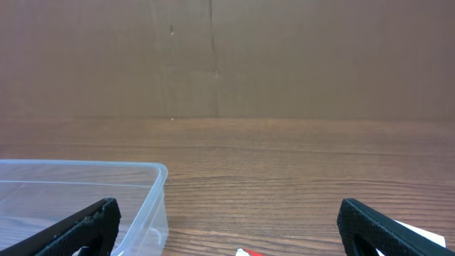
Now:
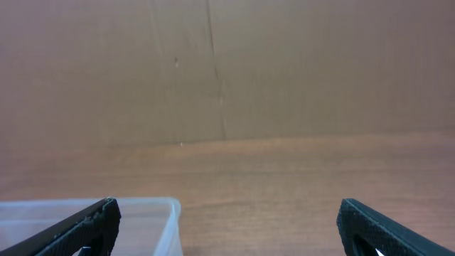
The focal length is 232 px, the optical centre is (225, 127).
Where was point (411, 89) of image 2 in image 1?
[410, 77]
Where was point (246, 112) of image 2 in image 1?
[241, 90]
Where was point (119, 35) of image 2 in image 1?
out of view
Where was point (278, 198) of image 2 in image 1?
[268, 175]
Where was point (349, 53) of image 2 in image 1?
[352, 35]
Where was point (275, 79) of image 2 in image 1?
[274, 56]
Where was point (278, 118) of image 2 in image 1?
[273, 98]
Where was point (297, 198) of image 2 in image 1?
[288, 176]
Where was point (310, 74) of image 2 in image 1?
[310, 54]
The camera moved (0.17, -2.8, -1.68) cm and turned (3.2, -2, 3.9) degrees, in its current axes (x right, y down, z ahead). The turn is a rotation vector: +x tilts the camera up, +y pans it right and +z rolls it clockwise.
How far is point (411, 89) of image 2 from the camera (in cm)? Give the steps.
In image 1: (410, 77)
Lens distortion: small
Without the rotation = (410, 77) rotated by (-3.2, 2, -3.9) degrees = (418, 76)
Disparity in y = 76 − 89 = -13 px
Pixels from centre = 76 − 127 = -51 px
Depth = (focal length × move down − pixels from centre × move ahead) / disparity = (232 × (-2.8) − (-51) × (-1.68)) / (-13) = (-649.6 − 85.68) / (-13) = -735.28 / (-13) = 56.6 cm
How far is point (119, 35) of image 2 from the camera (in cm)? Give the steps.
In image 1: out of view, so can't triangulate
Estimated depth ≈ 58.6 cm
